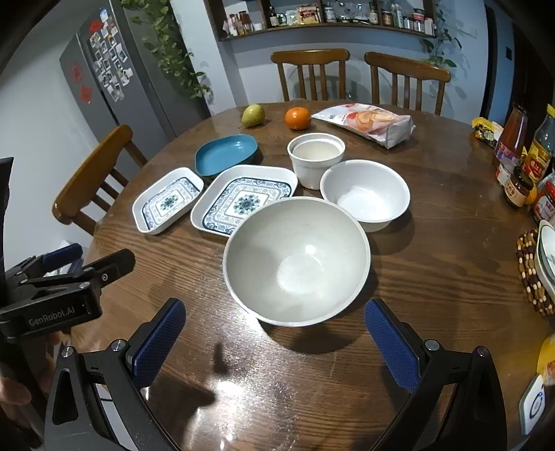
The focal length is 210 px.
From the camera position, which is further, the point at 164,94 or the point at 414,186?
the point at 164,94

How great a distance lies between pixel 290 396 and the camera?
16.8 cm

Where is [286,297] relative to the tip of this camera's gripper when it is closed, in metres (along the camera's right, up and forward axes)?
(0.011, -0.028, 0.095)

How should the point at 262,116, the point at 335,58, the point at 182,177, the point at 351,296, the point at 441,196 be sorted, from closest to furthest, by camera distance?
the point at 351,296, the point at 441,196, the point at 182,177, the point at 262,116, the point at 335,58

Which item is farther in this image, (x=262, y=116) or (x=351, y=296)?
(x=262, y=116)

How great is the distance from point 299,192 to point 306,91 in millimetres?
1120

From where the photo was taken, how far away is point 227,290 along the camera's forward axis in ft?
0.825

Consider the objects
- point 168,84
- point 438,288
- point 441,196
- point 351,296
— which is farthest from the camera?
point 168,84

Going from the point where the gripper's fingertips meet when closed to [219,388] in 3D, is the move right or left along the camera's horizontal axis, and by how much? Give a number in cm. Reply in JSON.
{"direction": "left", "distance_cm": 6.1}

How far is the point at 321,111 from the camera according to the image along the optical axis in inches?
19.96

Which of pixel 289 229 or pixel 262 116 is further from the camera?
pixel 262 116

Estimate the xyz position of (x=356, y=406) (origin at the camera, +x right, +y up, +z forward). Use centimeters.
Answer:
(7.8, -16.3, 14.8)

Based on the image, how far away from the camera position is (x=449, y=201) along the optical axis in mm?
262

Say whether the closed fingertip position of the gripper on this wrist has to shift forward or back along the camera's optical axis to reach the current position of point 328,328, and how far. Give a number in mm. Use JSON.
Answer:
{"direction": "forward", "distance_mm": 75}

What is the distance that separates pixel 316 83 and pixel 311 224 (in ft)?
3.978

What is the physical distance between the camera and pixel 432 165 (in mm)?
316

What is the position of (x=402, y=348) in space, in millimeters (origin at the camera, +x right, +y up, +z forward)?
(52, -46, 68)

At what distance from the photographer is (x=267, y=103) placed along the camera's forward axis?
0.614 m

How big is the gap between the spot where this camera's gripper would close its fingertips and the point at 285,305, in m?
0.092

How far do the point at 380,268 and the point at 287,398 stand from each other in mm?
176

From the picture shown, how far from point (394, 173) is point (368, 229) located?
0.092 metres

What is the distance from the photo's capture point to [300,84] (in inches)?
39.41

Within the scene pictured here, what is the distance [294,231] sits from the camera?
25.2 centimetres

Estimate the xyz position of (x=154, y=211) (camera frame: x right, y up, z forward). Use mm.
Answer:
(-237, 51, 369)

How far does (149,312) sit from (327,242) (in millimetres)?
255

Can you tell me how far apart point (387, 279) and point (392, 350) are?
0.163 m

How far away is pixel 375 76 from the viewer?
72.0 centimetres
